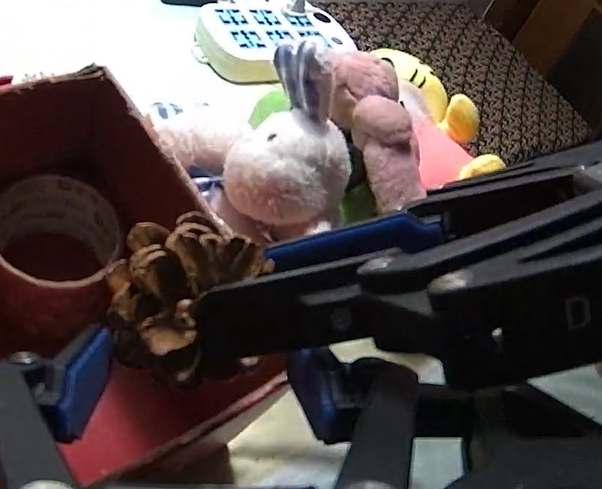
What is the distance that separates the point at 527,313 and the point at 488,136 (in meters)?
0.938

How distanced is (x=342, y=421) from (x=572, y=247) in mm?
54

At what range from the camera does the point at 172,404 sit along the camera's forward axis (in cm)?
31.2

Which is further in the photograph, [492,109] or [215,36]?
[492,109]

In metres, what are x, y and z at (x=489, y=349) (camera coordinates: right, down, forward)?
(0.032, 0.018, 0.089)

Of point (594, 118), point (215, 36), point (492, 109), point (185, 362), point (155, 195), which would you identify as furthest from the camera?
point (594, 118)

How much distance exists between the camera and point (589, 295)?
80 mm

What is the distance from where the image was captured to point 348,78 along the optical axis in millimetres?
381

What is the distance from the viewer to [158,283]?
0.141 meters

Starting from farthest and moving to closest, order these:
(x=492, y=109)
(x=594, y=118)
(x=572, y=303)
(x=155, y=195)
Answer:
(x=594, y=118), (x=492, y=109), (x=155, y=195), (x=572, y=303)

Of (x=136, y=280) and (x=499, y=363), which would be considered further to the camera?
(x=136, y=280)

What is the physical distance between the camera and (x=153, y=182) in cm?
27.2

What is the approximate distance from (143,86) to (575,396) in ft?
1.601

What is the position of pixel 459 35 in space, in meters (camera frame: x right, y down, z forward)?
(0.379, -0.468, 1.170)

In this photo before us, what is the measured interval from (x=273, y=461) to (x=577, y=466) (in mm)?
278

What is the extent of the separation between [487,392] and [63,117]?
0.266 meters

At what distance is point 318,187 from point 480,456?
258 millimetres

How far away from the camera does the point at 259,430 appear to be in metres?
0.329

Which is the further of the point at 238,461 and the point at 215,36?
the point at 215,36

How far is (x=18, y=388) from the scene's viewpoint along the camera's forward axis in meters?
0.086

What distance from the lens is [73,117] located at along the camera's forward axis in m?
0.284

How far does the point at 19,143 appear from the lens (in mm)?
271

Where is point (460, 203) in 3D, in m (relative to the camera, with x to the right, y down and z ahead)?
(0.048, -0.011, 0.158)
